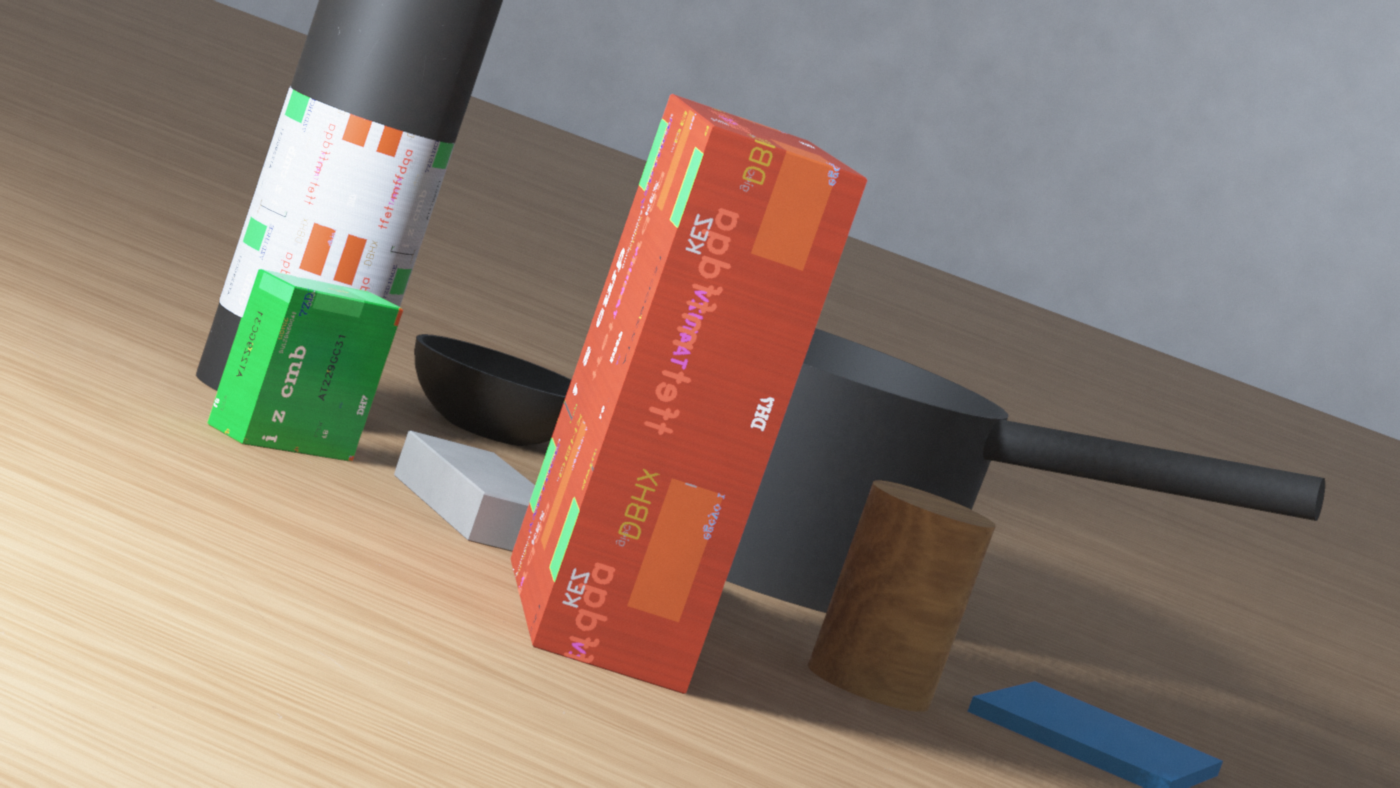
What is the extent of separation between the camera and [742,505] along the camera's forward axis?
4.366 ft

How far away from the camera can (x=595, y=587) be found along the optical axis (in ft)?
4.362

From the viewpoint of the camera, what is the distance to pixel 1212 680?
1838 mm

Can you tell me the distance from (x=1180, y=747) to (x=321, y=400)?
1.447ft

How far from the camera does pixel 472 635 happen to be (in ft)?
4.315

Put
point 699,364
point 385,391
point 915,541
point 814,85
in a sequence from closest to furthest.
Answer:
point 699,364 → point 915,541 → point 385,391 → point 814,85

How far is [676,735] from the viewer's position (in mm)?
1267

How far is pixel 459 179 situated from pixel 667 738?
206.3 centimetres

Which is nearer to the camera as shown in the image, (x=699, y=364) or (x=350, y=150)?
(x=699, y=364)

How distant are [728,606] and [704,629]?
0.734ft

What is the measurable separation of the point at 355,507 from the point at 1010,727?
0.315 metres

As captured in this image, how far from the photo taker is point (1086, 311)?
4362mm

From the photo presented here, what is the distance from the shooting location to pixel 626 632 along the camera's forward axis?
1.334 m

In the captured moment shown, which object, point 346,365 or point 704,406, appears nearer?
point 704,406

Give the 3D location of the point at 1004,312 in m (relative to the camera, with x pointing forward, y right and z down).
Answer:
(4.056, 0.376, -0.101)

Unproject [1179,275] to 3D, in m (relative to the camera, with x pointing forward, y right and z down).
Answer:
(4.324, 0.632, -0.156)

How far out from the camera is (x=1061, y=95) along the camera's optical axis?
436.6cm
